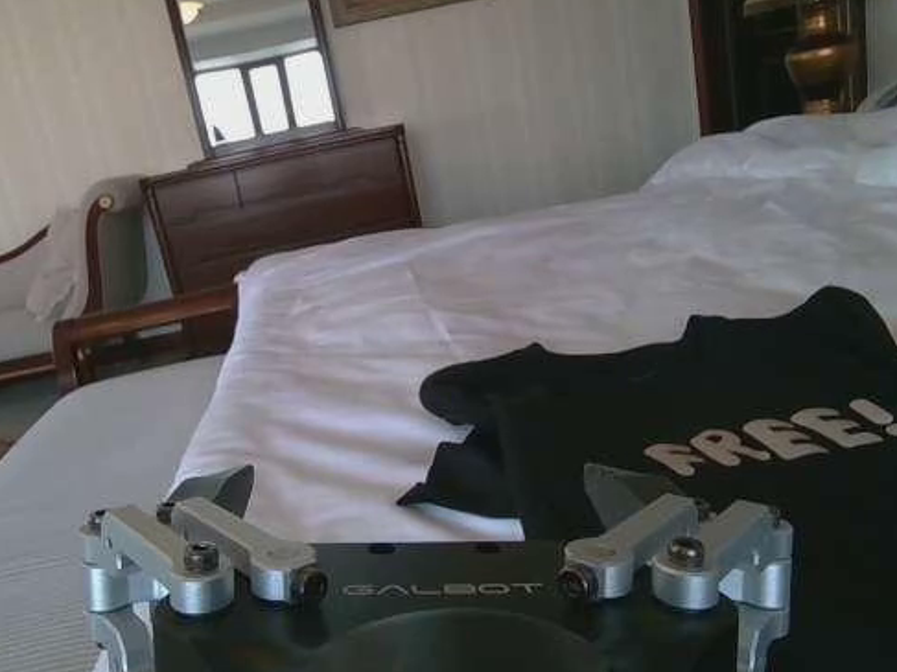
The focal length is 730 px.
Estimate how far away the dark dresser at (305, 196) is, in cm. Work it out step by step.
Real span ≈ 113.0 cm
Opposite edges: (159, 238), (410, 166)
Span in pixels = √((410 − 159)² + (238 − 166)²) = 261 px
Distance from the camera = focal length × real span / span in pixels = 730 × 113.0 / 261 = 316.1 cm
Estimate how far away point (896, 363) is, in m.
0.567
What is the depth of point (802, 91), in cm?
248.1
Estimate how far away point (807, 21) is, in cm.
242.8
